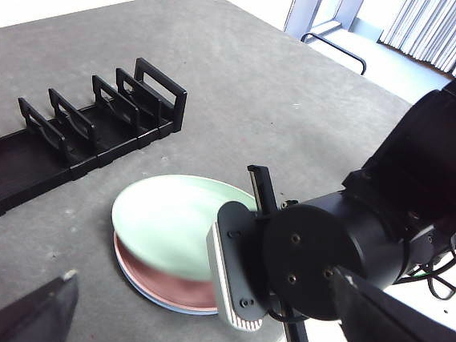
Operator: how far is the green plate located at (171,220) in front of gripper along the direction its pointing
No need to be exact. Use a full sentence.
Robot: For the fingertips to be even with the green plate located at (171,220), the arm must advance 33 centimeters.
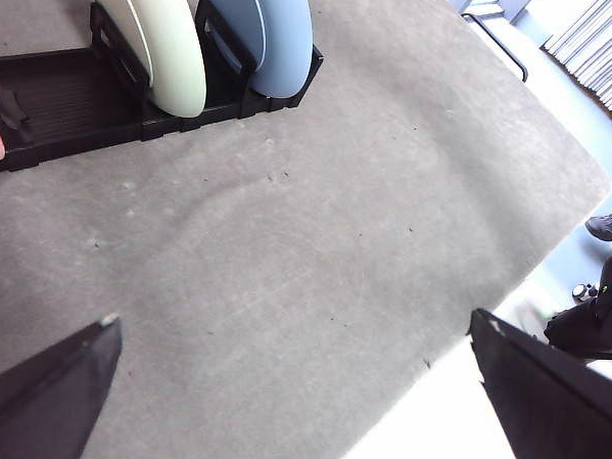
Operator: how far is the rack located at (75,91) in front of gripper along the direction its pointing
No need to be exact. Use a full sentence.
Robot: For the fingertips to be even with the rack located at (75,91), the arm must advance 37 centimeters.
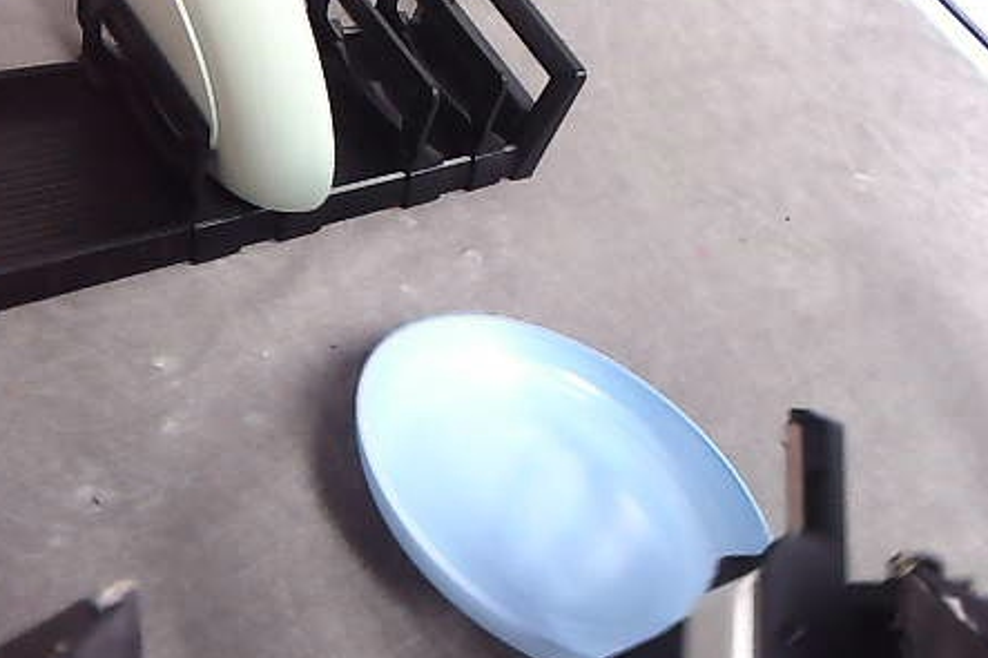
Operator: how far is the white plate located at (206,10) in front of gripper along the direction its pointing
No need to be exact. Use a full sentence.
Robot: For the fingertips to be even with the white plate located at (206,10), the arm must advance 26 centimeters.
